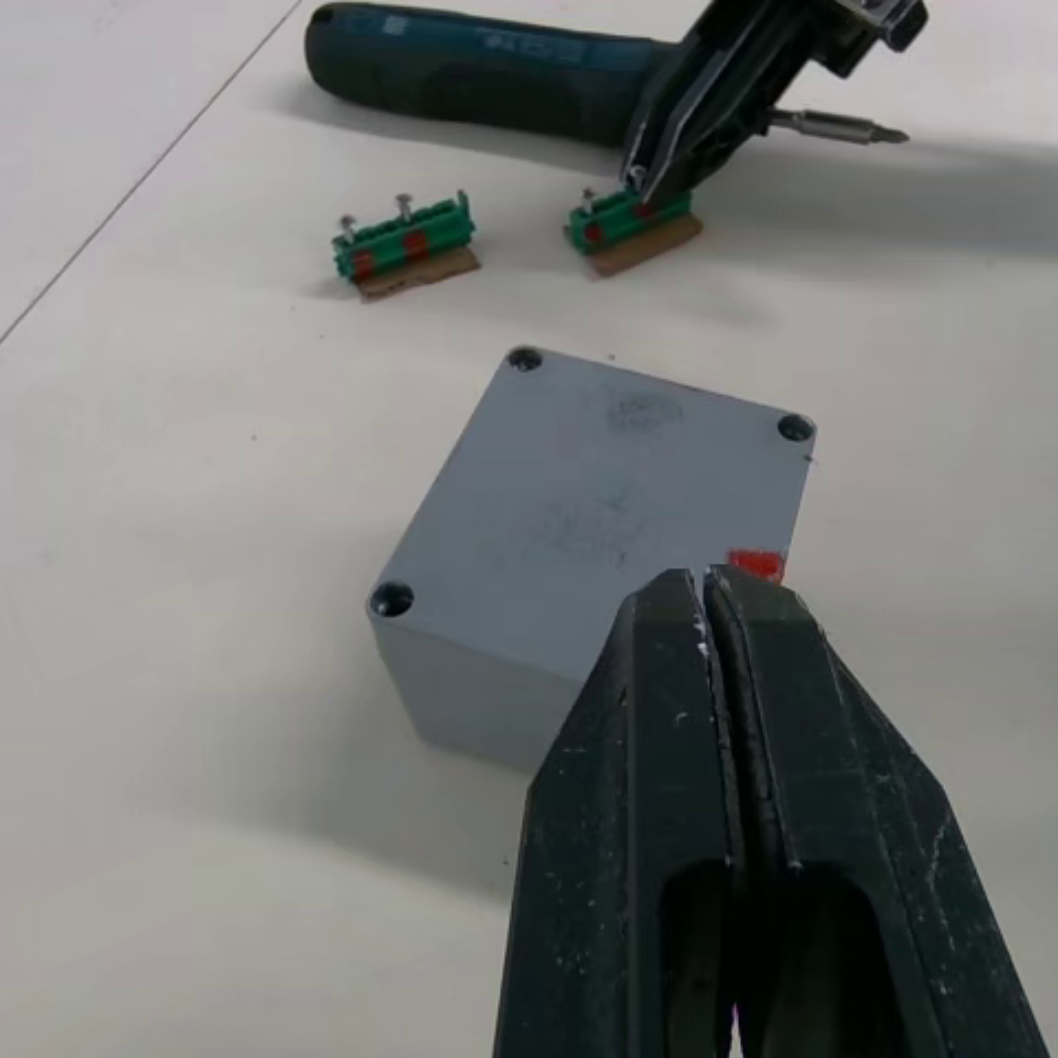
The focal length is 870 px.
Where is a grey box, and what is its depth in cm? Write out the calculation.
Pixel: (594, 479)
Opposite edges: (477, 754), (684, 388)
Apparent size = √((684 - 477)² + (754 - 388)²) = 420 px
True size ≈ 9.4 cm
Depth = focal length × true size / apparent size = 870 × 9.4 / 420 = 19.5 cm
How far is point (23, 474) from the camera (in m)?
0.245
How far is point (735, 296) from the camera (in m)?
0.302
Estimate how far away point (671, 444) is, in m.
0.189
